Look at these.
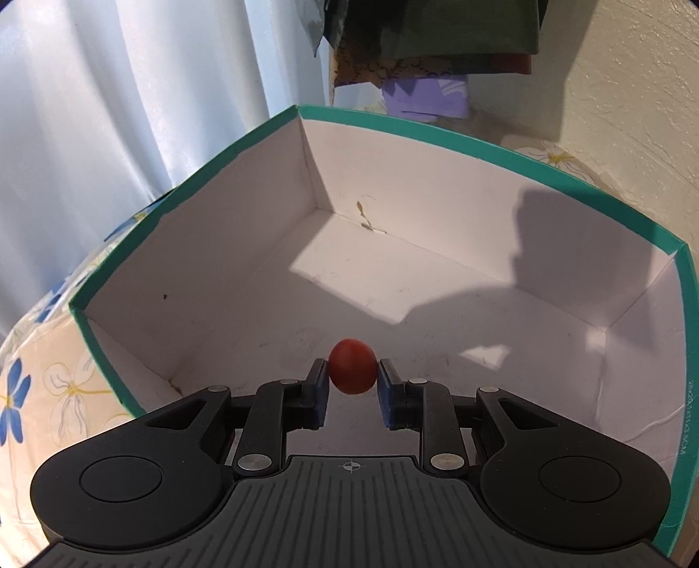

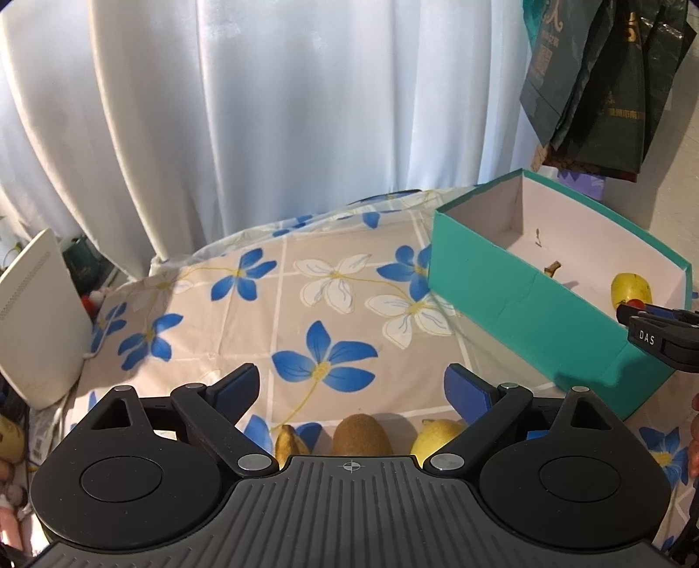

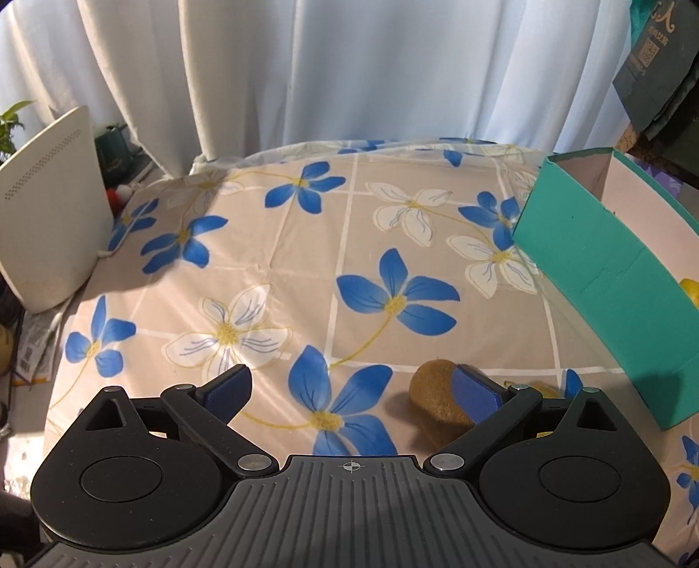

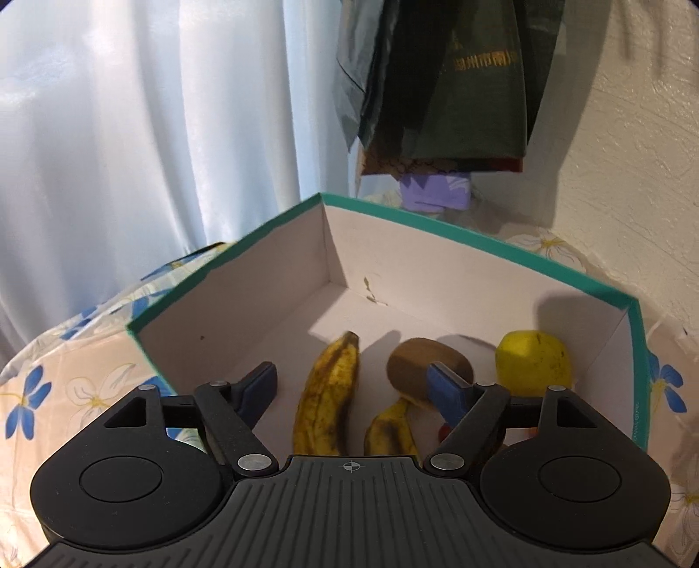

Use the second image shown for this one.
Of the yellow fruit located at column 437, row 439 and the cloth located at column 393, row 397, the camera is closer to the yellow fruit.
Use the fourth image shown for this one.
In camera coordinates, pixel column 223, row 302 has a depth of 9.4 in.
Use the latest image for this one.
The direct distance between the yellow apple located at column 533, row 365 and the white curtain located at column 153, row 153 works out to 18.0 in.
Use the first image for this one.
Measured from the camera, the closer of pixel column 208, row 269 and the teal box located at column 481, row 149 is the teal box located at column 481, row 149.
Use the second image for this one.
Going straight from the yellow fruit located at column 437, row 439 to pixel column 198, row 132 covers 19.5 in.
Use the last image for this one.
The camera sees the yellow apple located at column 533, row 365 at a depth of 8.0 in.
